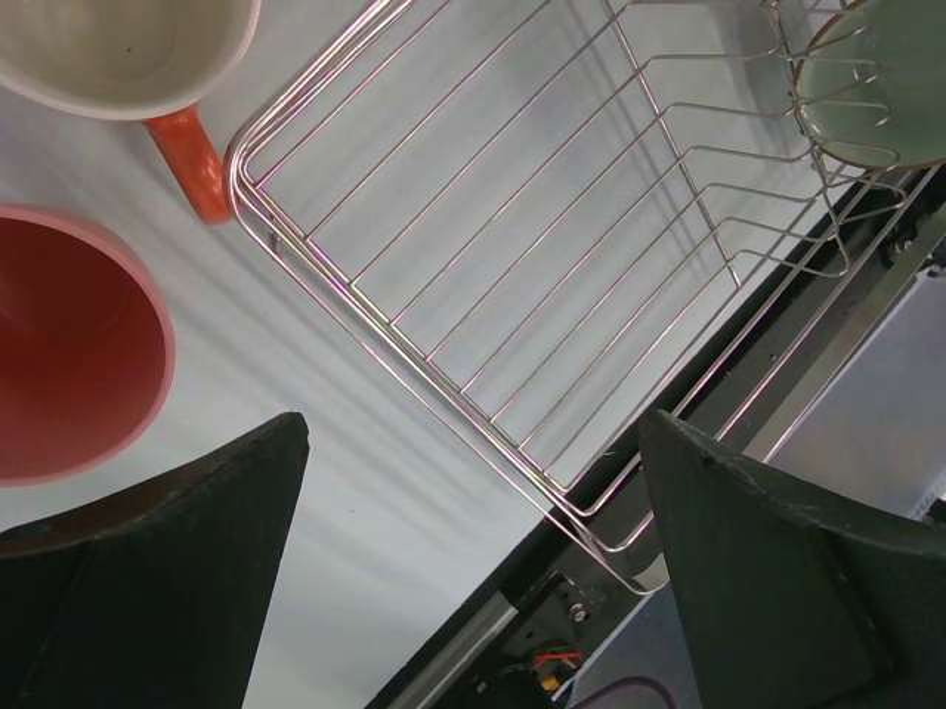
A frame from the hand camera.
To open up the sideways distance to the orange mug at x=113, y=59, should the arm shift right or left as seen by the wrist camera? right
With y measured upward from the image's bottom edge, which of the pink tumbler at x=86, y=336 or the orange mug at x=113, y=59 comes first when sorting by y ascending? the pink tumbler
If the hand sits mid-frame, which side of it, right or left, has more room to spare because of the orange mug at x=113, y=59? right
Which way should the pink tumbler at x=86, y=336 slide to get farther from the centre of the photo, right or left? left
